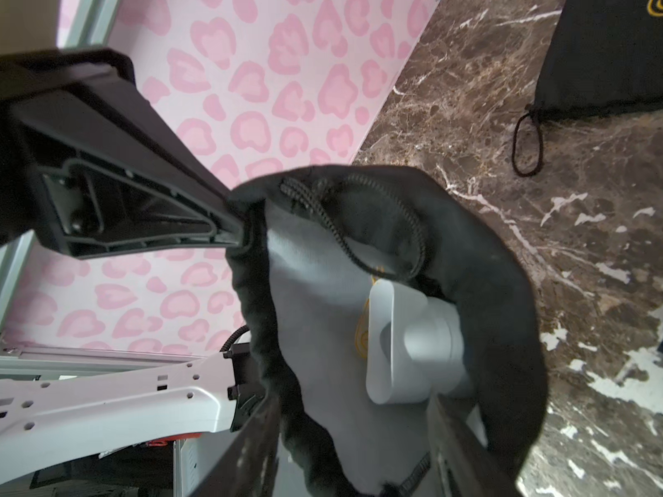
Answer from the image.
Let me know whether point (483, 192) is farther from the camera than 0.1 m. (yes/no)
yes

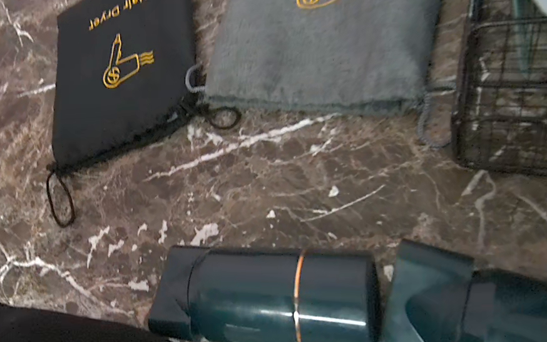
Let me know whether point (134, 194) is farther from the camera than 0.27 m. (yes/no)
yes

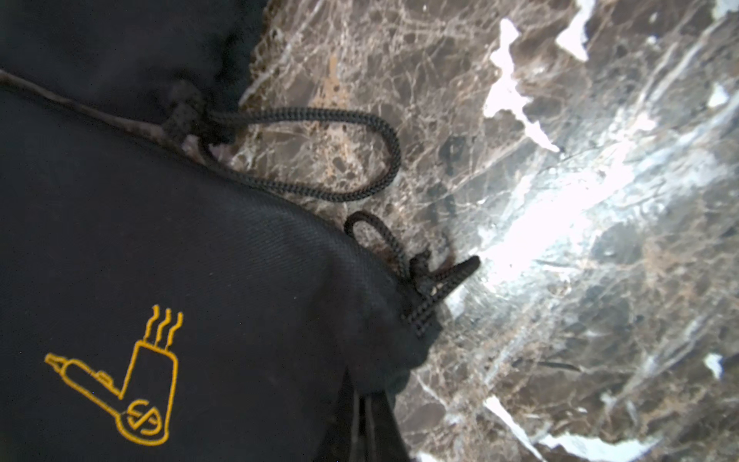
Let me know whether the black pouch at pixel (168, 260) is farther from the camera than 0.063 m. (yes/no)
yes

